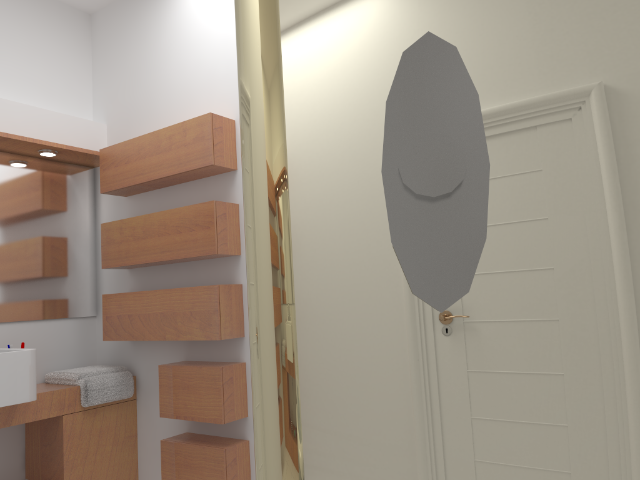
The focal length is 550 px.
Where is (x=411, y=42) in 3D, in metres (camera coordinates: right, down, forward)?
(0.04, -0.08, 0.23)

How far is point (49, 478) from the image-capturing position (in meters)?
2.70

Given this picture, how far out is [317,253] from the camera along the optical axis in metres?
0.22

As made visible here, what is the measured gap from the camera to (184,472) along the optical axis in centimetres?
253

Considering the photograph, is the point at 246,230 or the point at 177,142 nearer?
the point at 246,230

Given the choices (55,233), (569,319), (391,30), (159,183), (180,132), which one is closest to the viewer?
(569,319)

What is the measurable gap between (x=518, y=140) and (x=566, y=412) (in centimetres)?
10

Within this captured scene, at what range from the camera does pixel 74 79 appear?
3.30 metres

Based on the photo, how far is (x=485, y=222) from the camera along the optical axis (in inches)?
8.2

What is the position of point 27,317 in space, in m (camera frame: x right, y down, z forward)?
(-1.54, 0.41, 2.91)

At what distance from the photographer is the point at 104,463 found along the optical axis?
2.81 m

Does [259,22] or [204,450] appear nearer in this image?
[259,22]

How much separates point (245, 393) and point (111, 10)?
240cm

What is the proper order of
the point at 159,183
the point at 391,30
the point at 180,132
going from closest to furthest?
the point at 391,30
the point at 180,132
the point at 159,183

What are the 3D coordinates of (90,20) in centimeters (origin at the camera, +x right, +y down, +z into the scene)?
(-142, -136, 344)

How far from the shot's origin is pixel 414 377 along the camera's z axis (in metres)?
0.21

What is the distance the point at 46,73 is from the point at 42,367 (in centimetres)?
164

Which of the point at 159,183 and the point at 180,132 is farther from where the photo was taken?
the point at 159,183

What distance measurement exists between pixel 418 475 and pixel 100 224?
3345 mm

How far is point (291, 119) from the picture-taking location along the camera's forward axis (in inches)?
9.1

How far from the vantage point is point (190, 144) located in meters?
2.61

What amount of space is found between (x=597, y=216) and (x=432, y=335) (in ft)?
0.25

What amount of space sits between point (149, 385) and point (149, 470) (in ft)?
1.43
